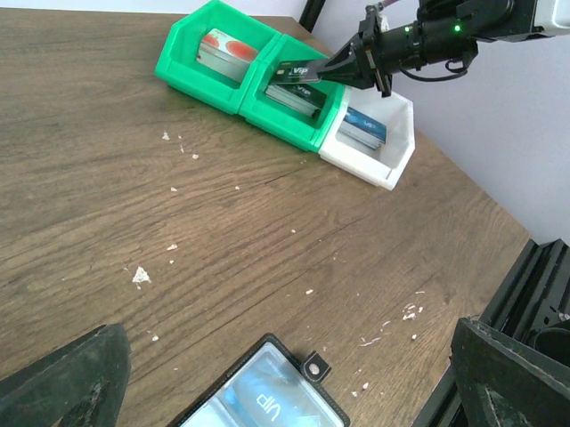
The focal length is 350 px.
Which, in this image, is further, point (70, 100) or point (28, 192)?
point (70, 100)

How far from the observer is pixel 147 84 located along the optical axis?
0.478 metres

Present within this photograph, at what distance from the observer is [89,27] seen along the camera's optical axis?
20.02 inches

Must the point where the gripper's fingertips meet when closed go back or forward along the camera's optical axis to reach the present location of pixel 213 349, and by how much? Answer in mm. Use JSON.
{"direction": "forward", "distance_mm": 203}

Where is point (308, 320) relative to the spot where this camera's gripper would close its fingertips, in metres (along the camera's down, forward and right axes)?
(0.070, 0.255, 0.019)

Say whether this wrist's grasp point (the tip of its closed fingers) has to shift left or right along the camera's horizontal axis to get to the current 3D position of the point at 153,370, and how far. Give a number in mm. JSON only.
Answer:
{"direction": "left", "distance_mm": 106}

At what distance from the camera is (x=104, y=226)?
329 mm

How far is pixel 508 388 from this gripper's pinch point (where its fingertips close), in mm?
51

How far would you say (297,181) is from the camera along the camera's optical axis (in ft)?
1.550

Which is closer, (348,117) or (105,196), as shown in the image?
(105,196)

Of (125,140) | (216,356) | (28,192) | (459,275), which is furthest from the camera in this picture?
(459,275)

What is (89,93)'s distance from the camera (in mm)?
426

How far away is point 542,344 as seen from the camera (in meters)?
0.423

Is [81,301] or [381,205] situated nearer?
[81,301]

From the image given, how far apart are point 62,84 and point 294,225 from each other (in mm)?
328

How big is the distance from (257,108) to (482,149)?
1.583 feet

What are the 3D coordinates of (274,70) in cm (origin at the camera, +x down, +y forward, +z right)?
(-23.3, 55.5, -2.2)

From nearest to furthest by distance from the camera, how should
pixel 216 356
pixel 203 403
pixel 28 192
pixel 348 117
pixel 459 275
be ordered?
pixel 203 403
pixel 216 356
pixel 28 192
pixel 459 275
pixel 348 117

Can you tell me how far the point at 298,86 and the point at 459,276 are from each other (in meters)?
0.381

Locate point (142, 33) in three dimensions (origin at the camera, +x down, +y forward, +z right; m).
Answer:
(-0.291, 0.549, -0.233)

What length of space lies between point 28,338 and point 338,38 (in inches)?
32.84

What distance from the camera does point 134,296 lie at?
0.982 ft

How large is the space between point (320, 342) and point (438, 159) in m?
0.476

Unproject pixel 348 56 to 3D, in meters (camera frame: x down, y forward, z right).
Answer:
(-0.234, 0.506, 0.088)

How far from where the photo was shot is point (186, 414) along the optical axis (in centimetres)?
25.9

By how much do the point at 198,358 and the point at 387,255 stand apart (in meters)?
0.269

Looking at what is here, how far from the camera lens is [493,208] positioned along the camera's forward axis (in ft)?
2.079
